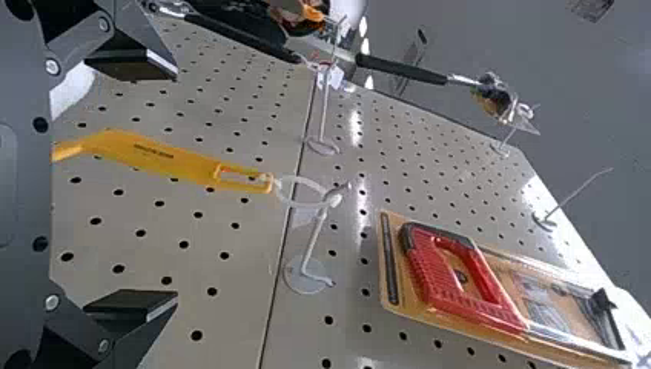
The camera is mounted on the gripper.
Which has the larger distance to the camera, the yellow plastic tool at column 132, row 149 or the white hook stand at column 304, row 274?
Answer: The white hook stand, I'd say.
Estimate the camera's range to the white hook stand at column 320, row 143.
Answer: The depth is 383 millimeters.
